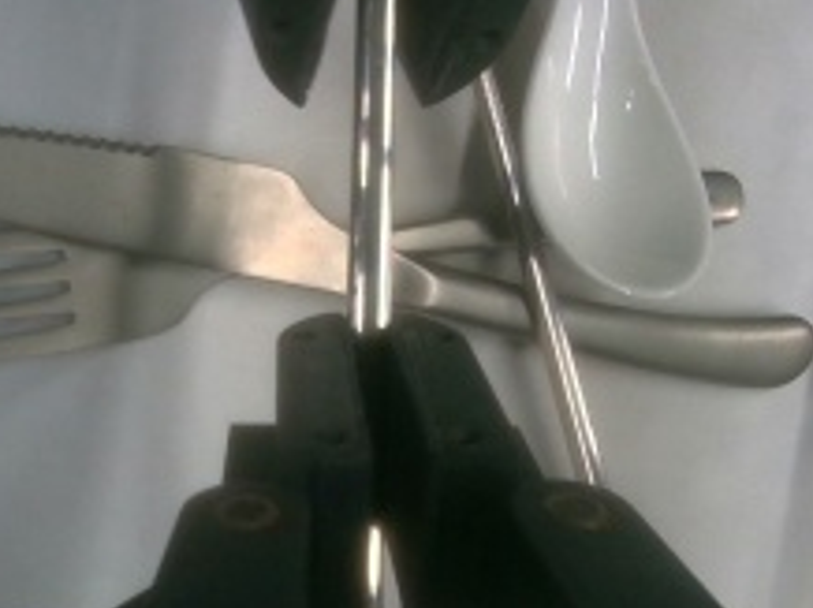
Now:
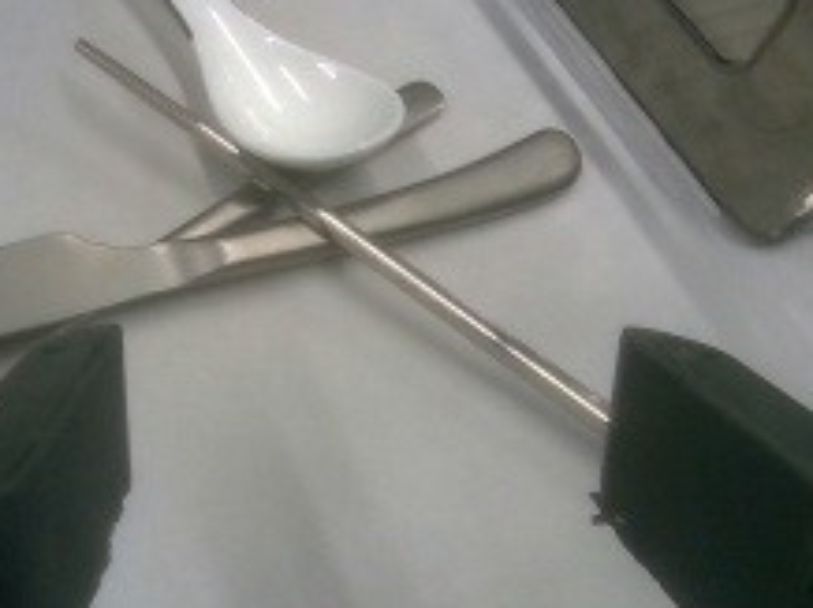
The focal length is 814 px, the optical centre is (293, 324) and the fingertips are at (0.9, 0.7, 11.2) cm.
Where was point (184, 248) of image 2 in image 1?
[393, 259]
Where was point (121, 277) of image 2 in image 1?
[311, 257]
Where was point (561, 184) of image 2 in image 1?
[768, 383]
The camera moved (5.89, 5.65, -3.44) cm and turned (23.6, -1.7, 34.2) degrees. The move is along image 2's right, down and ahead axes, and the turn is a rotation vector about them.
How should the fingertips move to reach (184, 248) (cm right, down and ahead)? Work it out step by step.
Same point in image 1: (393, 259)
Lens distortion: small
Corrected for the turn = (393, 259) rotated by (-23.6, 1.7, -34.2) degrees = (465, 528)
Parallax in x = 465 - 184 = 281 px
Pixels from centre = 465 - 293 = 172 px
Depth = (focal length · move right - pixels from centre · move ahead) / parallax = (814 · 5.89 - 172 · (-3.44)) / 281 = (4794.46 - (-591.68)) / 281 = 5386.14 / 281 = 19.2 cm
Right of the camera = (x - centre x) · depth / focal length = (184 - 293) · 19.2 / 814 = -2.6 cm
Down from the camera = (y - centre y) · depth / focal length = (248 - 324) · 19.2 / 814 = -1.8 cm
From the fingertips = (right, down, depth) - fingertips = (-2.6, -1.8, 19.2) - (0.9, 0.7, 11.2) = (-3.5, -2.5, 8.0) cm
Between the fingers? no
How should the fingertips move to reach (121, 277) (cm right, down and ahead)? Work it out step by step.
Same point in image 1: (311, 257)
Lens distortion: small
Corrected for the turn = (311, 257) rotated by (-23.6, 1.7, -34.2) degrees = (394, 576)
Parallax in y = 576 - 277 = 299 px
Pixels from centre = 576 - 324 = 252 px
Depth = (focal length · move down - pixels from centre · move ahead) / parallax = (814 · 5.65 - 252 · (-3.44)) / 299 = (4599.1 - (-866.88)) / 299 = 5465.98 / 299 = 18.3 cm
Right of the camera = (x - centre x) · depth / focal length = (121 - 293) · 18.3 / 814 = -3.9 cm
Down from the camera = (y - centre y) · depth / focal length = (277 - 324) · 18.3 / 814 = -1.1 cm
From the fingertips = (right, down, depth) - fingertips = (-3.9, -1.1, 18.3) - (0.9, 0.7, 11.2) = (-4.8, -1.8, 7.1) cm
Between the fingers? no
